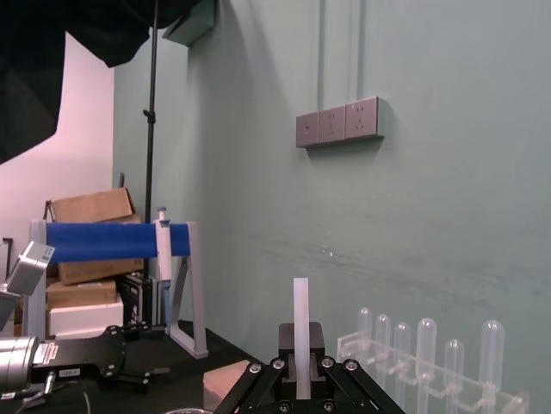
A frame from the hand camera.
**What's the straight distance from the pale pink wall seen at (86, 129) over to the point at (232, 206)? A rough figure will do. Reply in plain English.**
approx 1.7 metres

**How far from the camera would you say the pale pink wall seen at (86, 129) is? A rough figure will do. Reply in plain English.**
Depth: 2.4 metres.

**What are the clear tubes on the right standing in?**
The clear tubes are standing in a clear rack.

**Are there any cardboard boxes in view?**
Yes, stacked at the left.

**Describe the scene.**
A black gripper points into a corner of a room with pale green and pinkish walls. Clear tubes stand in a rack on the right, while a blue bar on a pale frame, stacked boxes and part of a robot arm are on the left. Outlets are mounted on the wall and black fabric hangs at the upper left.

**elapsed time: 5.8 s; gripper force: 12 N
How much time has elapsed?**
The elapsed time is 5.8 s.

